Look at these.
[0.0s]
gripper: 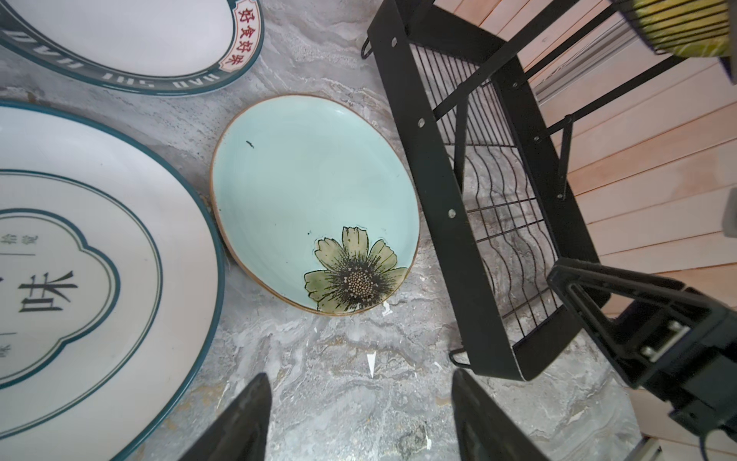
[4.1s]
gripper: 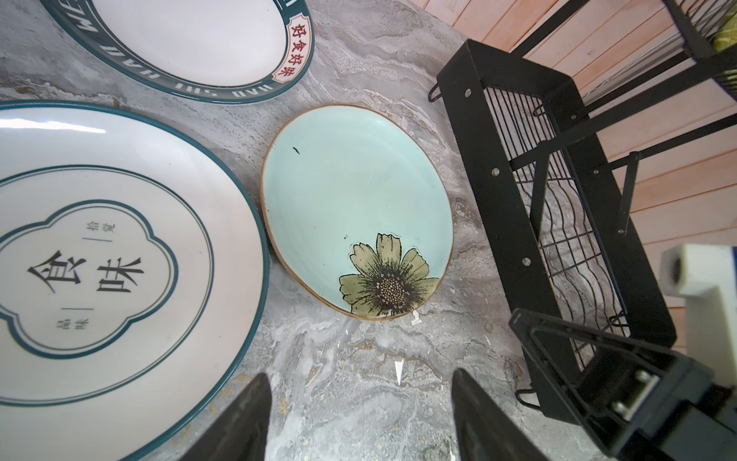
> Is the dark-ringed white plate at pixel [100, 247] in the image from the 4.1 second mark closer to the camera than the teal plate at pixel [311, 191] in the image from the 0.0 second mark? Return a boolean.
True
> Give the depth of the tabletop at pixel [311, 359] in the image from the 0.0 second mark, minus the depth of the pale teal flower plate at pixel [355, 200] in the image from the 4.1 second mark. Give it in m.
-0.05 meters
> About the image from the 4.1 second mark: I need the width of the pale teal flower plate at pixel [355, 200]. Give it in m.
0.20 meters
